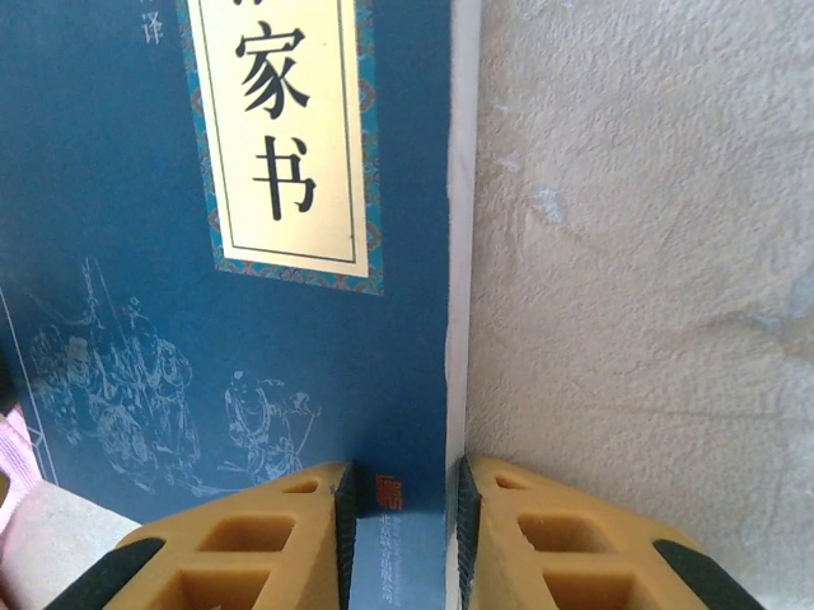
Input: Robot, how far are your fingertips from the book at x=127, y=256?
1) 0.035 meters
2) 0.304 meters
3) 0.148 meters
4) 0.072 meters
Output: 4
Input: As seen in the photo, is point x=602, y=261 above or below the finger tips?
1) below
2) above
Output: 2
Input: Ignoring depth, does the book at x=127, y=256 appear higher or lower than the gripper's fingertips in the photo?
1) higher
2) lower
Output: 1
